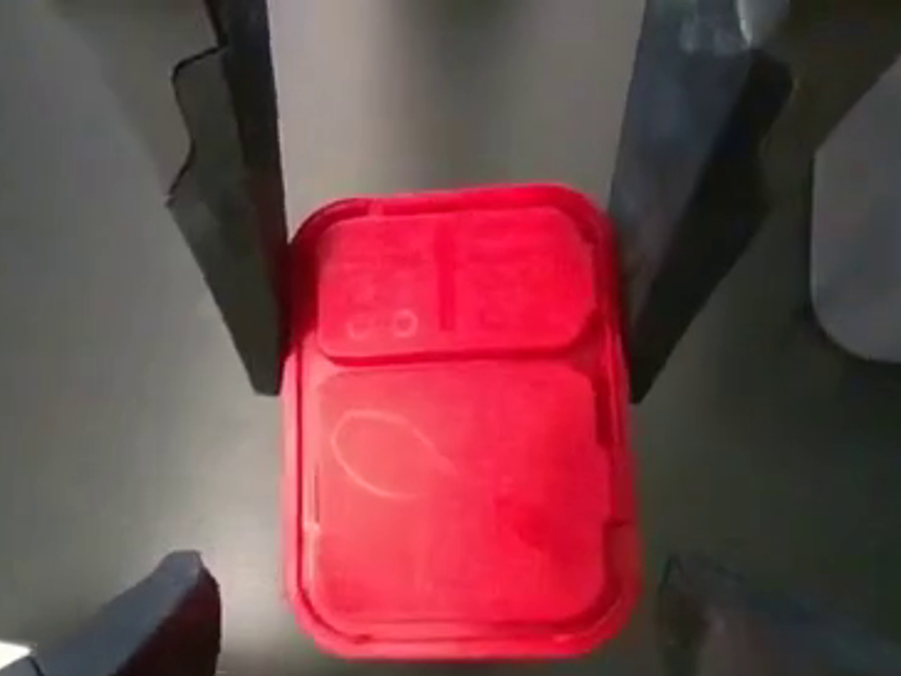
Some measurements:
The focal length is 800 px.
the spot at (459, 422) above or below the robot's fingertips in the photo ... above
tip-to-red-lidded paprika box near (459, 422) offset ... right: 0.3 cm; up: 2.2 cm; forward: 0.9 cm
